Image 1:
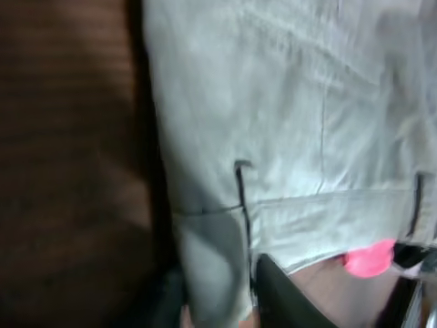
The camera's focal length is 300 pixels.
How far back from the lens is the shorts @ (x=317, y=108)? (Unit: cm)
15.2

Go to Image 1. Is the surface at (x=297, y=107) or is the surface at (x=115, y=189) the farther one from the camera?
surface at (x=297, y=107)

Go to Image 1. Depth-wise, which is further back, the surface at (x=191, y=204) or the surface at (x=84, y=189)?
surface at (x=191, y=204)

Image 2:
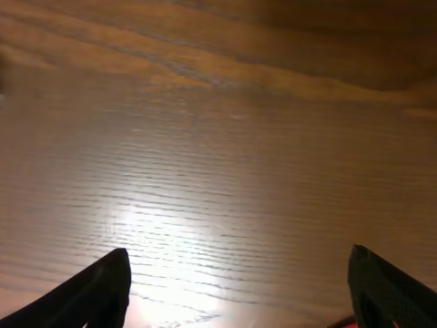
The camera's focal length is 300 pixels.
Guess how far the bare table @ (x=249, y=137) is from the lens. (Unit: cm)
21.6

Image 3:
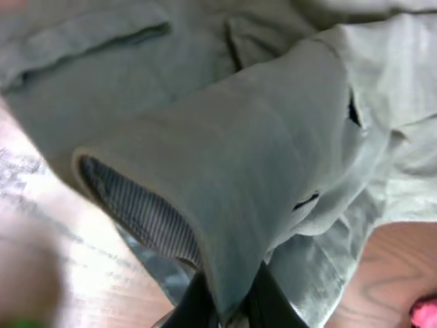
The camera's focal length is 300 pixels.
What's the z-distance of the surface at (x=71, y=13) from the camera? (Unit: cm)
17.1

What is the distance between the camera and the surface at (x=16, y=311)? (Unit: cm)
22.5

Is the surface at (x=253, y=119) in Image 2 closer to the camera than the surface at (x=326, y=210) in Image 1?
no

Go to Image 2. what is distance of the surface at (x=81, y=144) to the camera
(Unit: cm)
22.1

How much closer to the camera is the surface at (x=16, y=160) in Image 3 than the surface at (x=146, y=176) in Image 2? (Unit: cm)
3.3

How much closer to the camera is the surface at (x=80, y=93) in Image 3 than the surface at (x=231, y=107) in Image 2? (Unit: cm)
2.9

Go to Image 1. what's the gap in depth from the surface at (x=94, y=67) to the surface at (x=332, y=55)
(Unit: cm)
8.5

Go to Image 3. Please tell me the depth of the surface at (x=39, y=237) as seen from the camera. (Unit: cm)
21.2

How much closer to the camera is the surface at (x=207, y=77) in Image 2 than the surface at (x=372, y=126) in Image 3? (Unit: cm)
5.8

